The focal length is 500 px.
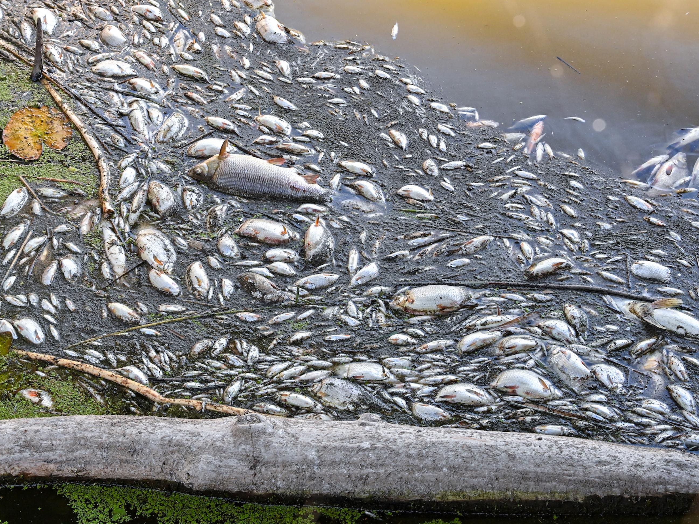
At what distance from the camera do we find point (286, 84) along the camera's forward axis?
374 centimetres

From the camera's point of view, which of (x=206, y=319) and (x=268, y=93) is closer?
(x=206, y=319)

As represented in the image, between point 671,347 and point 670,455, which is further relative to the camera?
point 671,347

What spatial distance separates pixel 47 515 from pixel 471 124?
3357 millimetres

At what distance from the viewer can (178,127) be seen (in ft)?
10.7

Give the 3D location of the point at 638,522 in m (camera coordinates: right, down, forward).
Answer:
(1.11, 1.01, 1.95)

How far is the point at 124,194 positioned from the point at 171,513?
5.87 feet

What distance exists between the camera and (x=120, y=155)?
307cm

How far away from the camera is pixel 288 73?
12.5ft

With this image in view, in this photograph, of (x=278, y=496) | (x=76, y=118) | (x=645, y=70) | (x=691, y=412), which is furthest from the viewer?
(x=645, y=70)

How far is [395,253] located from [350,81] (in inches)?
68.4

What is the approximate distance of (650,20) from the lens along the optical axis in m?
4.65

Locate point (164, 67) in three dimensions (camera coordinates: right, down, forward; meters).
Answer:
(-1.40, -1.46, 3.70)

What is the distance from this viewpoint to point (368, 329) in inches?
97.9

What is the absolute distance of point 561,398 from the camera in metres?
2.32

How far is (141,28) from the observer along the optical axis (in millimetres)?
3984

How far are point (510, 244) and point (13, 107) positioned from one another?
10.8 feet

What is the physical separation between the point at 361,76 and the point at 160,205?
6.45 feet

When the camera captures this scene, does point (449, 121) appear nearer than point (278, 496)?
No

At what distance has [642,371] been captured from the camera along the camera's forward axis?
2.43 meters

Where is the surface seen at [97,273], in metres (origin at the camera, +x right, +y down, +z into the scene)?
(-1.30, 0.06, 2.54)

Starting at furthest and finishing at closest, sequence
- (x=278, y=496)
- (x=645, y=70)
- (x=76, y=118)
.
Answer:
(x=645, y=70), (x=76, y=118), (x=278, y=496)

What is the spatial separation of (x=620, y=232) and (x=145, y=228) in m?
2.79
